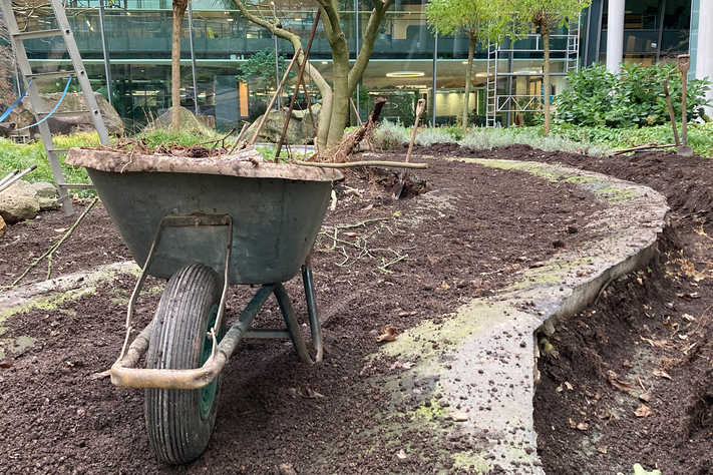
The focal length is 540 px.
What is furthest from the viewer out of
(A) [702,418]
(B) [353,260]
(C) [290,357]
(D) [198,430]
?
(B) [353,260]

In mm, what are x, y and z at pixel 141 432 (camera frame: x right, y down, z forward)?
(-758, 689, 1917)

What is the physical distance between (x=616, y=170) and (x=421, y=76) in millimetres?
11231

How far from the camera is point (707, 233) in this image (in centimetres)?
496

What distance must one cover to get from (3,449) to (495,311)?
2007 millimetres

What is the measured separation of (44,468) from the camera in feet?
5.70

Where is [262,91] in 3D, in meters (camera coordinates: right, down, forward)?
(-3.03, -4.69, 17.44)

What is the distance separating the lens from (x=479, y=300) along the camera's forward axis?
2.85 meters

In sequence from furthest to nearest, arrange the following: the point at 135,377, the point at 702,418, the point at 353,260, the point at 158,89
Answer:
the point at 158,89, the point at 353,260, the point at 702,418, the point at 135,377

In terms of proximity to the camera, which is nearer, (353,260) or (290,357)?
(290,357)

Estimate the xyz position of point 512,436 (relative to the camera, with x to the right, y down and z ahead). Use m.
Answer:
(0.48, 0.61, 1.65)

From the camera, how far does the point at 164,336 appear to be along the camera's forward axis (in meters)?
1.56

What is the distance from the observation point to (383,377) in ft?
7.17

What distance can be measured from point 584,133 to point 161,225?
11.0 metres

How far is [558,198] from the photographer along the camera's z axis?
587 cm

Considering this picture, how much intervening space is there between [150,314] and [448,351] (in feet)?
5.45

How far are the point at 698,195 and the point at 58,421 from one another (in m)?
5.95

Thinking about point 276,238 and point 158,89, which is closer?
point 276,238

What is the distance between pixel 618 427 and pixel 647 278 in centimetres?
167

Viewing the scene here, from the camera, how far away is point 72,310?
296 centimetres

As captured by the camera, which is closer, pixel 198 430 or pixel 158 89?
pixel 198 430

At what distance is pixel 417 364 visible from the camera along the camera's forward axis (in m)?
2.19

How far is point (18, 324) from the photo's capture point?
8.94 ft
